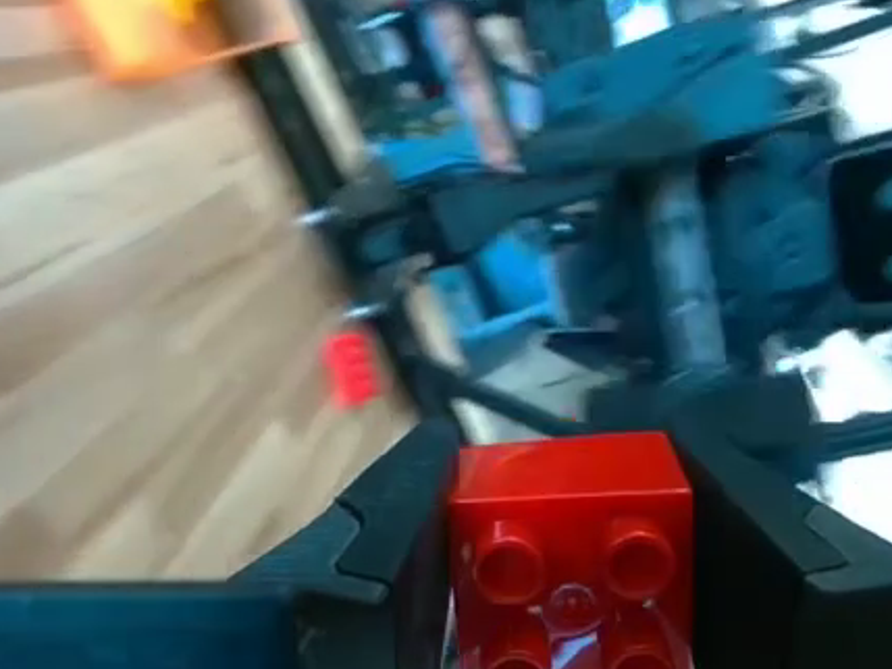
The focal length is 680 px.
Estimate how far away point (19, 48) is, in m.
0.388
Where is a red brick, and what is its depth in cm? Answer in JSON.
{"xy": [570, 559], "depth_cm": 8.6}
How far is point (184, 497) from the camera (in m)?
0.417
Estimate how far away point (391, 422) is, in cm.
70.2
